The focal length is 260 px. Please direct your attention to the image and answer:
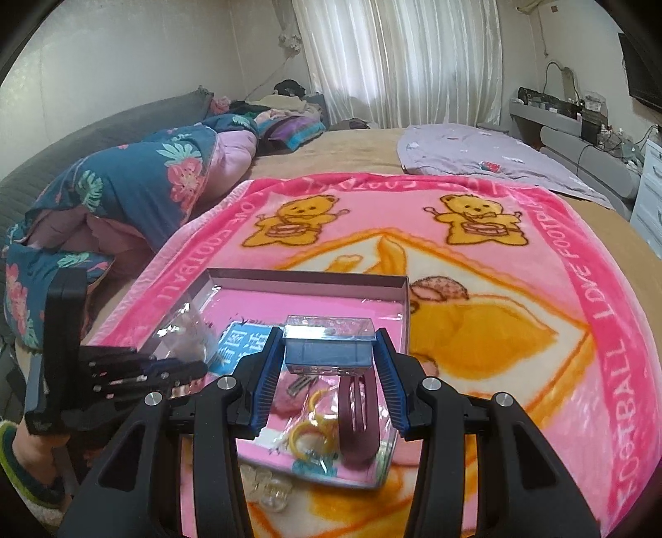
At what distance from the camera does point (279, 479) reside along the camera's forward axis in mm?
148

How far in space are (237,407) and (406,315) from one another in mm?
219

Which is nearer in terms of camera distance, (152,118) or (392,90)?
(152,118)

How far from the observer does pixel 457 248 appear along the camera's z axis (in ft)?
1.22

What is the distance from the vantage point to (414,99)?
1989 mm

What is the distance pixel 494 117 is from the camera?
6.125ft

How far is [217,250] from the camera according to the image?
1.612ft

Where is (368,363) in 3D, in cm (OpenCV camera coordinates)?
(1.8, 4.0, 10.4)

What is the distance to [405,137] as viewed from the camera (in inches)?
42.86

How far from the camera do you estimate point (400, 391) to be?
0.07m

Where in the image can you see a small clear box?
[328,345]

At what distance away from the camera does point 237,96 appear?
207.4cm

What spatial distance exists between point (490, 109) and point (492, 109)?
34mm

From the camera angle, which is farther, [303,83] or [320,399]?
[303,83]

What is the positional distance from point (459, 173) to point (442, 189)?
134mm

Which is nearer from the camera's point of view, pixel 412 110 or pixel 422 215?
pixel 422 215

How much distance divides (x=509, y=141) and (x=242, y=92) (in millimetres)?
2567

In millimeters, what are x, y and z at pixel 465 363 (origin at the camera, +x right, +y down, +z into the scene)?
(141, 95, 222)
